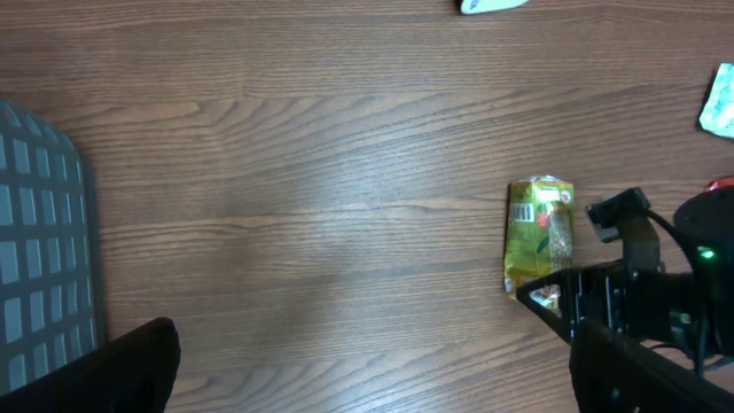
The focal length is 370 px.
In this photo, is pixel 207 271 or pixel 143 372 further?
pixel 207 271

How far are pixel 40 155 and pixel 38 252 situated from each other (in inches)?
2.86

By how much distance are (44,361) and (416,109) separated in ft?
1.278

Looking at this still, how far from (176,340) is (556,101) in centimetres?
47.1

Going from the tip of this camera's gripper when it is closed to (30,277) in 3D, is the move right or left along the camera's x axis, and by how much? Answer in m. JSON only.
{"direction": "left", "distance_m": 0.226}

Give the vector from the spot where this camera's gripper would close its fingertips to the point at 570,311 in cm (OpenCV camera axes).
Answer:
(17.4, 5.5, 22.2)

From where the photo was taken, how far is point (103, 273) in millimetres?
369

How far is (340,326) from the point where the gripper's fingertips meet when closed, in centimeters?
32.0

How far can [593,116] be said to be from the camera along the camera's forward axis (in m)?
0.449

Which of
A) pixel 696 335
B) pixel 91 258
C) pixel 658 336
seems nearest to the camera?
pixel 696 335

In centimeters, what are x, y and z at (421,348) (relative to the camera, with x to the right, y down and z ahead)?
(5.8, 15.5, 41.1)

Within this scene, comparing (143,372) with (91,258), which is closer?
(143,372)

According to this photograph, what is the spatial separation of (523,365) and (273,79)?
0.426m

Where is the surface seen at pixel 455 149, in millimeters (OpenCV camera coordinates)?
(99, -66, 424)

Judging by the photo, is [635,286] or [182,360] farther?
[182,360]

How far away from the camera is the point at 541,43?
44.3cm

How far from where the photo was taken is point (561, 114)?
443 mm

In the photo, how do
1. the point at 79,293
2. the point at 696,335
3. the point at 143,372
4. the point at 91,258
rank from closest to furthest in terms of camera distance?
the point at 143,372, the point at 696,335, the point at 79,293, the point at 91,258

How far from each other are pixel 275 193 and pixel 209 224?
0.245 feet

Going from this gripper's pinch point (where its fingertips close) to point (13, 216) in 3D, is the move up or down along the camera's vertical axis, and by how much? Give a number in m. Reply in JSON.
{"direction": "up", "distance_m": 0.028}

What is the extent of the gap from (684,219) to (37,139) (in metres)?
0.460

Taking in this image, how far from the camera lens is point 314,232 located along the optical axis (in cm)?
39.9

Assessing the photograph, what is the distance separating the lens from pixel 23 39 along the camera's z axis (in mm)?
366

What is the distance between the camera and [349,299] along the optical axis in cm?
40.2

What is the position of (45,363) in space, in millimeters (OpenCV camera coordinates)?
(-226, 108, 257)

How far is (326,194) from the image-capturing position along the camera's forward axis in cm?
40.2

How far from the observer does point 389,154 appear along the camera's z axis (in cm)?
41.3
